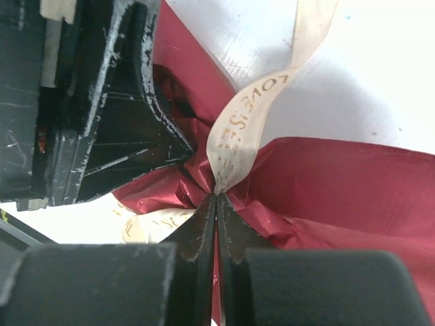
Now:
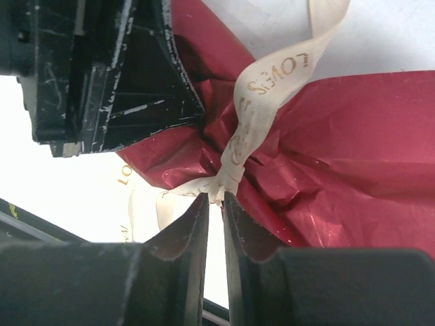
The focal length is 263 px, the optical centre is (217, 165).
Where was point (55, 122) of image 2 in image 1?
[20, 178]
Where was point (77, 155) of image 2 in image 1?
[44, 207]
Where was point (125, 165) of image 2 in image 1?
hidden
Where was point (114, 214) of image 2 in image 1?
[98, 231]
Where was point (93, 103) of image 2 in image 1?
[63, 166]
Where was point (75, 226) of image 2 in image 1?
[59, 238]
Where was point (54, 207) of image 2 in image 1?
[40, 218]
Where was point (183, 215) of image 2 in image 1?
on the gripper
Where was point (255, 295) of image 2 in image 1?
on the gripper
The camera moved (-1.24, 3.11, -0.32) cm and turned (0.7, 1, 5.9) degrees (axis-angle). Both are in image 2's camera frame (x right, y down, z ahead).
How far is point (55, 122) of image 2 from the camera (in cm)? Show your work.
Match in image 1: (20, 178)
Lens distortion: small
Corrected for the turn = (20, 178) rotated by (-0.7, -1, -5.9) degrees = (15, 202)
Disparity in y = 202 - 122 = 80 px
Pixels from centre = 202 - 165 = 37 px
Depth = (focal length * move down - pixels from centre * move ahead) / disparity = (263 * 3.11 - 37 * (-0.32)) / 80 = (817.93 - (-11.84)) / 80 = 829.77 / 80 = 10.4 cm
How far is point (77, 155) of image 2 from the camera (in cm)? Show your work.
Match in image 1: (44, 207)
Lens distortion: small
Corrected for the turn = (44, 207) rotated by (-0.7, -1, -5.9) degrees = (42, 229)
Disparity in y = 229 - 155 = 74 px
Pixels from centre = 229 - 165 = 64 px
Depth = (focal length * move down - pixels from centre * move ahead) / disparity = (263 * 3.11 - 64 * (-0.32)) / 74 = (817.93 - (-20.48)) / 74 = 838.41 / 74 = 11.3 cm
